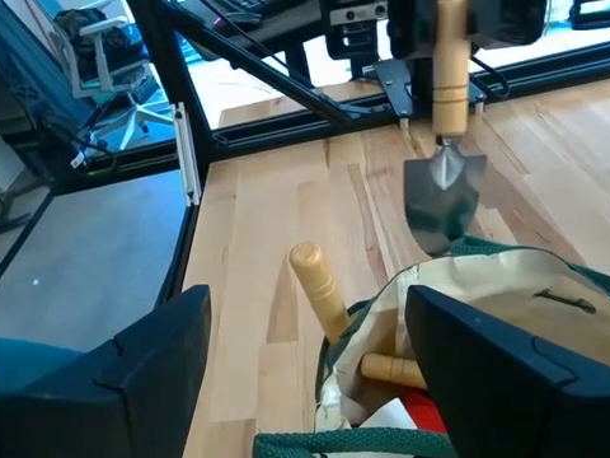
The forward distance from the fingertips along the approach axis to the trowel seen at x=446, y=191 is 0.137 meters.
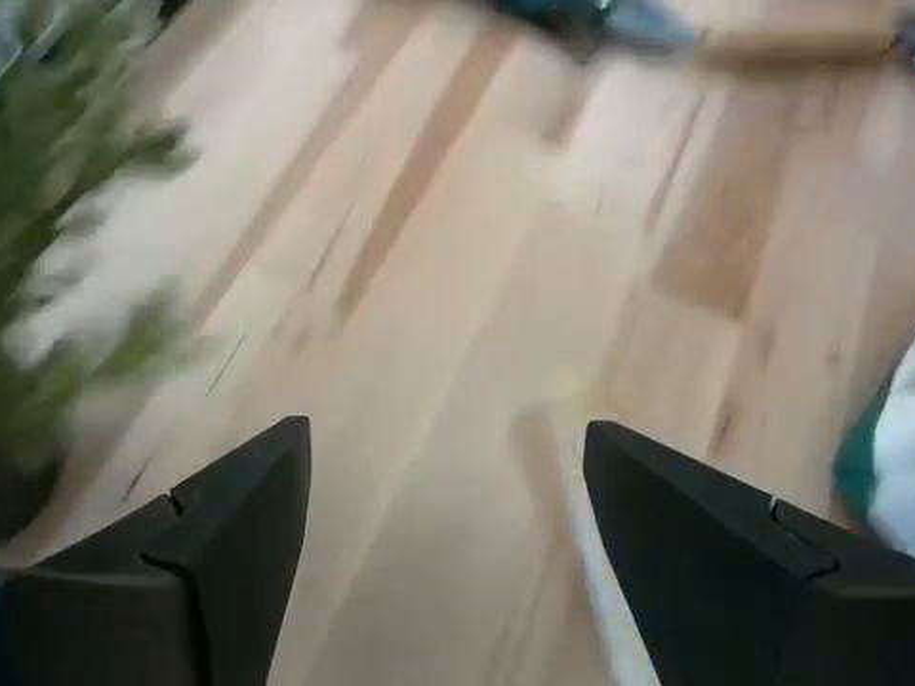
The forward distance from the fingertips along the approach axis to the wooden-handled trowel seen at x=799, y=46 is 0.225 meters.
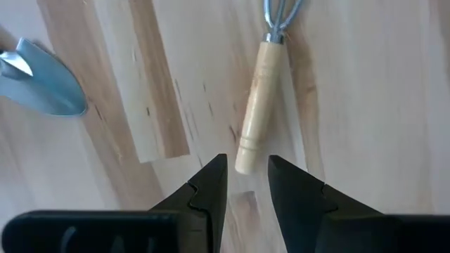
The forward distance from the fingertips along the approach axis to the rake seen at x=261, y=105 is 0.057 meters.
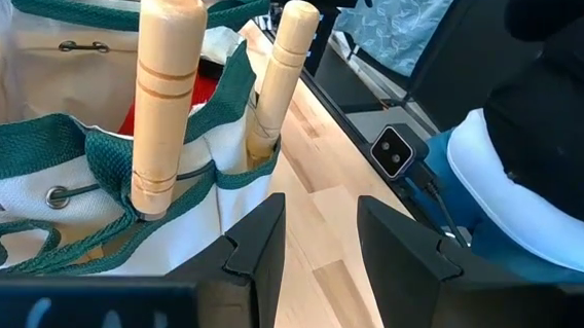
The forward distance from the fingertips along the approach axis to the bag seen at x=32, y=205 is 0.022 meters.
